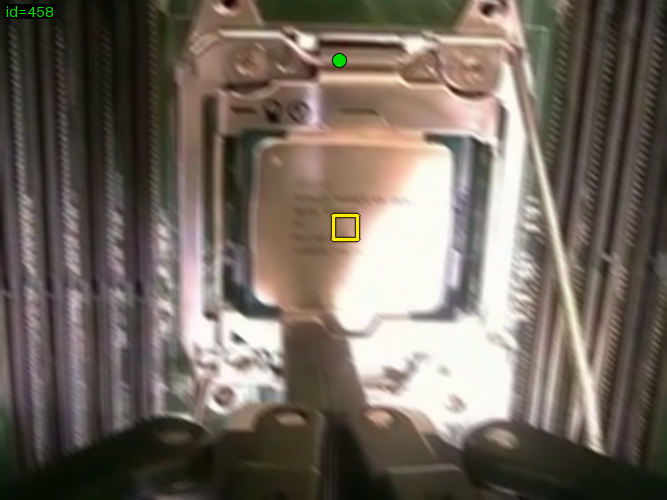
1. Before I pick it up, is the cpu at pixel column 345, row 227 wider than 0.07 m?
no
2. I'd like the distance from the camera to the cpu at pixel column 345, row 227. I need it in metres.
0.154 m
